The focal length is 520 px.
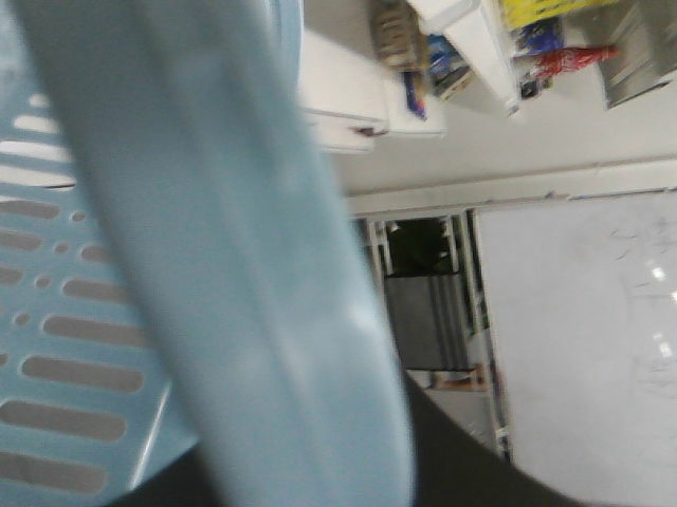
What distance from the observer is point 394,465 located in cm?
6.4

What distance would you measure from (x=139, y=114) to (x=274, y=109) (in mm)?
14

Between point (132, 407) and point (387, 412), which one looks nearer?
point (387, 412)

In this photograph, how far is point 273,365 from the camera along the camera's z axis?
0.055 m

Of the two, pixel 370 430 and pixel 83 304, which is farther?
pixel 83 304

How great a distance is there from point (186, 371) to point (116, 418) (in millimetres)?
168

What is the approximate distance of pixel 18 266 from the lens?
23.6cm

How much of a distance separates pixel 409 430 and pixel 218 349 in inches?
1.29

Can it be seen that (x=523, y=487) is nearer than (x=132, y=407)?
Yes

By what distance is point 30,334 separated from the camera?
218 millimetres

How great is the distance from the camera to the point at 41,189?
0.836ft

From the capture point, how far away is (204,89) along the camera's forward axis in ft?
0.176

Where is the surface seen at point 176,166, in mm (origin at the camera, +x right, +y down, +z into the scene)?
(-15, -7, 54)

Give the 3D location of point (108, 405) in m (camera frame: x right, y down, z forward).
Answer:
(-0.083, 0.065, 0.201)

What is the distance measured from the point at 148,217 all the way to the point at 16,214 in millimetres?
231

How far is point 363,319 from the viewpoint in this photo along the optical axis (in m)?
0.056

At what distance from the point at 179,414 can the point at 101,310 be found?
0.056m

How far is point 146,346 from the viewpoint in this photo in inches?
8.40

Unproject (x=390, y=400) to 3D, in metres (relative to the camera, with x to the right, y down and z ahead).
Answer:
(0.008, 0.020, 0.062)

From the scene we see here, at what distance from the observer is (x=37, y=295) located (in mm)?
227
